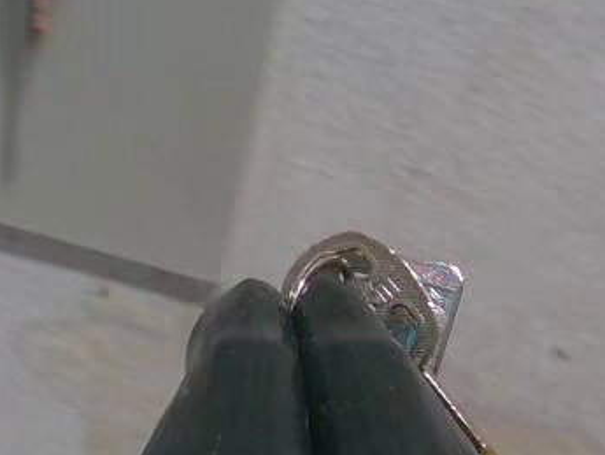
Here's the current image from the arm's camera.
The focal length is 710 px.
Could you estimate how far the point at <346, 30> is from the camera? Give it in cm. 17.8 cm.
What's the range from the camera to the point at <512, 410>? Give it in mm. 207 mm.
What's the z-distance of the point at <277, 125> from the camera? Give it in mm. 187 mm.
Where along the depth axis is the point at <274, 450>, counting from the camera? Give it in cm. 6.1 cm.
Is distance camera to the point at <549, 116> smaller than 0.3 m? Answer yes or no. Yes.
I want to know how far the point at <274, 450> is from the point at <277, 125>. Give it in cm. 13.4 cm.
